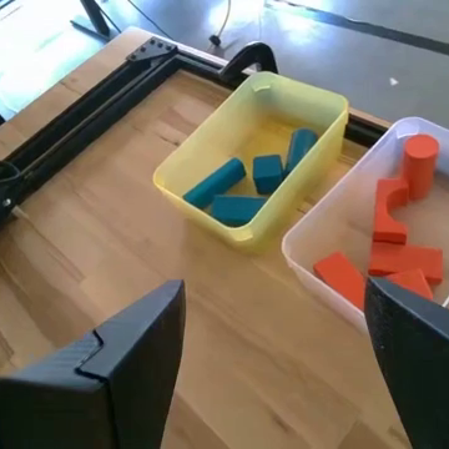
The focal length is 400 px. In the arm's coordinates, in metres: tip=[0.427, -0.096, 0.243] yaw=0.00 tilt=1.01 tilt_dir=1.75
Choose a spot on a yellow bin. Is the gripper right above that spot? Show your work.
Yellow bin: pixel (276, 105)
Spot straight below the gripper: (341, 436)
Error right in the image ≈ -0.026 m
Error up in the image ≈ 0.349 m
Image right, in the arm's axes = (cos(yaw), sin(yaw)) = (cos(0.00), sin(0.00)) = (1.000, 0.000)
Image up, in the arm's axes = (-sin(yaw), cos(yaw)) = (0.000, 1.000)
Move = error right × image right + error up × image up = -0.026 × (1.000, 0.000) + 0.349 × (0.000, 1.000) = (-0.026, 0.349) m
Target = tip + move = (0.427, -0.096) + (-0.026, 0.349) = (0.401, 0.253) m
Length of the move = √((-0.026)² + 0.349²) = 0.350 m
Lined up (within 0.02 m)? 0.350 ≥ 0.02, so no
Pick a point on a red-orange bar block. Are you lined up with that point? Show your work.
Red-orange bar block: pixel (395, 257)
Spot straight below the gripper: (341, 436)
Error right in the image ≈ 0.067 m
Error up in the image ≈ 0.136 m
Image right, in the arm's axes = (cos(yaw), sin(yaw)) = (cos(0.00), sin(0.00)) = (1.000, 0.000)
Image up, in the arm's axes = (-sin(yaw), cos(yaw)) = (0.000, 1.000)
Move = error right × image right + error up × image up = 0.067 × (1.000, 0.000) + 0.136 × (0.000, 1.000) = (0.067, 0.136) m
Target = tip + move = (0.427, -0.096) + (0.067, 0.136) = (0.494, 0.040) m
Length of the move = √(0.067² + 0.136²) = 0.152 m
Lined up (within 0.02 m)? 0.152 ≥ 0.02, so no
